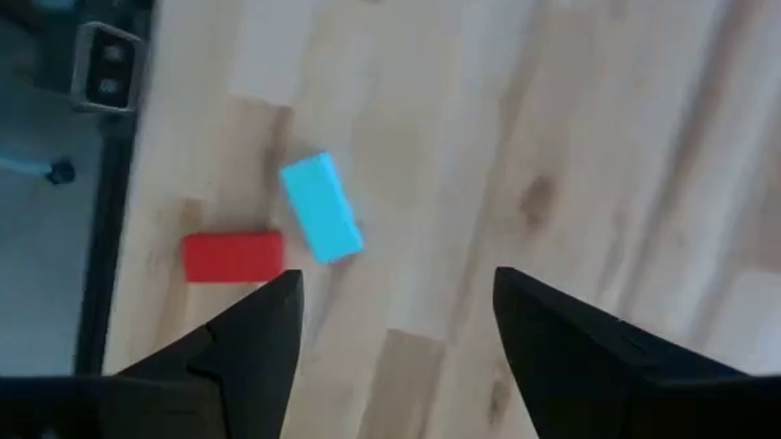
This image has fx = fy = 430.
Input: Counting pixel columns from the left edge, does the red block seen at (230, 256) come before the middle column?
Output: Yes
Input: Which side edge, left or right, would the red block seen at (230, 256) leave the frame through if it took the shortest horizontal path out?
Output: Left
